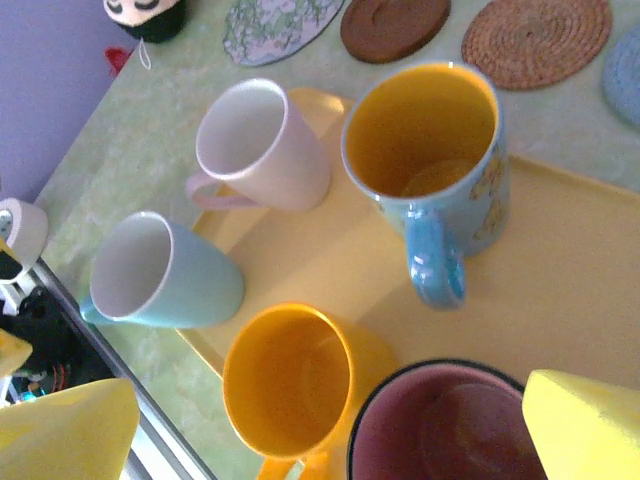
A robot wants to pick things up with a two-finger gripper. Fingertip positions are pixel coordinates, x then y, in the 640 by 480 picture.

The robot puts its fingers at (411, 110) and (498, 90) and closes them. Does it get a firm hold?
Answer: No

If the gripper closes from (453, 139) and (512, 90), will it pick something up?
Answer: Yes

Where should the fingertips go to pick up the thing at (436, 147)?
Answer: [[371, 227], [526, 156]]

